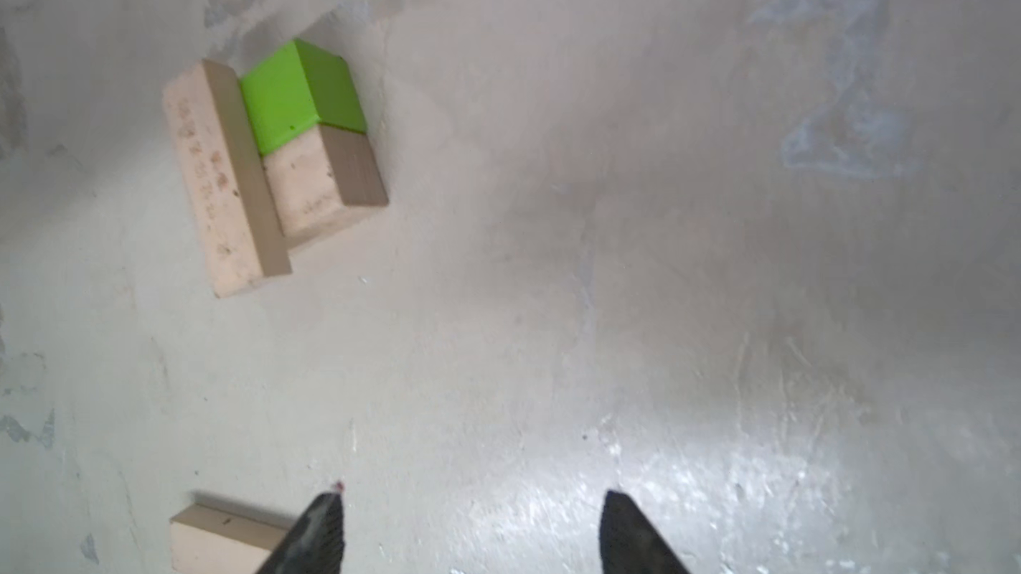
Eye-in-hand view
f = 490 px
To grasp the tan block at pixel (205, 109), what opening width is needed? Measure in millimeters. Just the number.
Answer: 27
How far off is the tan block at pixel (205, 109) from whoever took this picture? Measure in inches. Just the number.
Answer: 6.6
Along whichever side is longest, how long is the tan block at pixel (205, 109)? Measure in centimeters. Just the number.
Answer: 7.4
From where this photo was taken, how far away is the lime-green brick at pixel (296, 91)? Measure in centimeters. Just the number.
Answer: 17.0
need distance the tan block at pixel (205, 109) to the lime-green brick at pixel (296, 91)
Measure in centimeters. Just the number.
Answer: 3.2
